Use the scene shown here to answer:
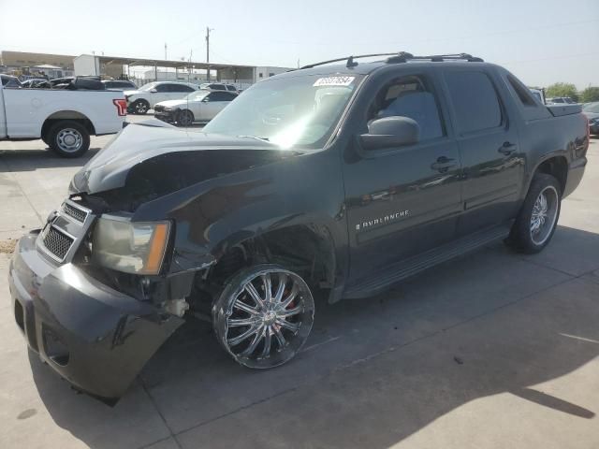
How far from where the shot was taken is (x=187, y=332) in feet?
11.3

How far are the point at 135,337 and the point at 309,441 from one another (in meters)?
0.99

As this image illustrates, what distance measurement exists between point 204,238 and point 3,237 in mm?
4066

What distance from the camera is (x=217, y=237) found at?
253cm

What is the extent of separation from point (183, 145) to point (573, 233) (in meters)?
5.13

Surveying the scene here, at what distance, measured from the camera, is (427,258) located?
377 centimetres

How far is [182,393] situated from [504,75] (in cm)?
394

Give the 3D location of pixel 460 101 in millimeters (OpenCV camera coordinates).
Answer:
(1311, -1005, 3955)

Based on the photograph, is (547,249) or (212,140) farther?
(547,249)

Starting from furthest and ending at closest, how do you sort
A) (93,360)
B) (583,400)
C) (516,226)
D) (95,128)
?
1. (95,128)
2. (516,226)
3. (583,400)
4. (93,360)

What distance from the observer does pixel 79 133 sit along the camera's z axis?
1110 centimetres

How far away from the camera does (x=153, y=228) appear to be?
7.72ft

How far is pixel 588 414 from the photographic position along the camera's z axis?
2576mm

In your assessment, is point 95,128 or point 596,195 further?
point 95,128

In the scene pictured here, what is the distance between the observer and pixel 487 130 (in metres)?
4.11

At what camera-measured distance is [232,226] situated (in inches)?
101

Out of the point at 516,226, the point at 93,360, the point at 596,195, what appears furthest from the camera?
the point at 596,195

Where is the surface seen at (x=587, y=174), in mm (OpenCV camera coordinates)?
(6044, -1052, 10172)

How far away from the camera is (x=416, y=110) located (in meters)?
3.63

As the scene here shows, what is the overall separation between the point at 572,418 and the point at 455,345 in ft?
2.82

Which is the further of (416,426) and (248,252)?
(248,252)

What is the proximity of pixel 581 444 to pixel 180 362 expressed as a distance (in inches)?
88.8

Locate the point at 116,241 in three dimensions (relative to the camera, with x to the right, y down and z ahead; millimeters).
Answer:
(-913, 86, 2418)
